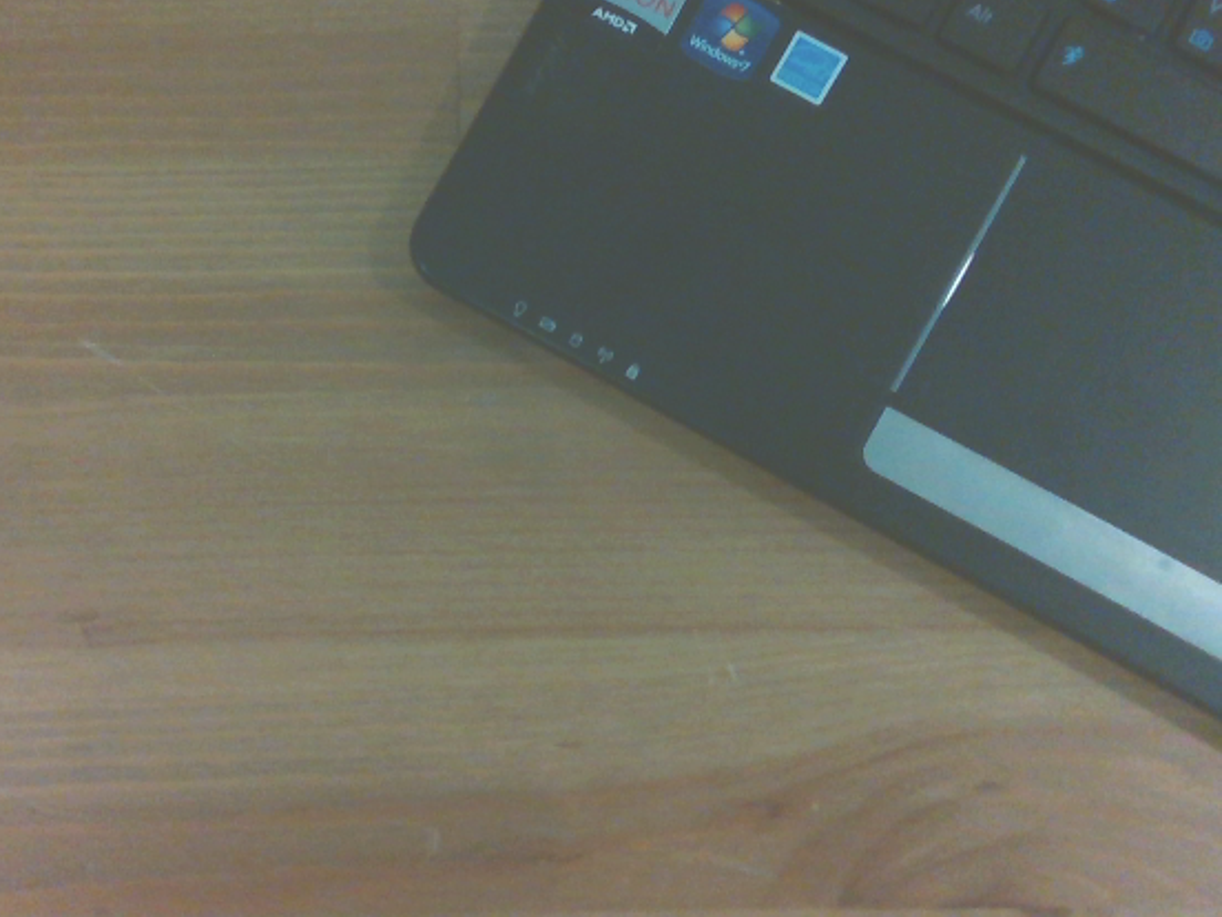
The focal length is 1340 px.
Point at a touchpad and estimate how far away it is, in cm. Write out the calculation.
Pixel: (1090, 344)
Endpoints: (1056, 492), (1201, 221)
Apparent size = √((1201 − 1056)² + (492 − 221)²) = 307 px
Actual size ≈ 5.7 cm
Depth = focal length × actual size / apparent size = 1340 × 5.7 / 307 = 24.9 cm
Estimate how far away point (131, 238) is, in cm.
26.0
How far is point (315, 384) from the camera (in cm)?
25.5
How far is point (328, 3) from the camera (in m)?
0.27
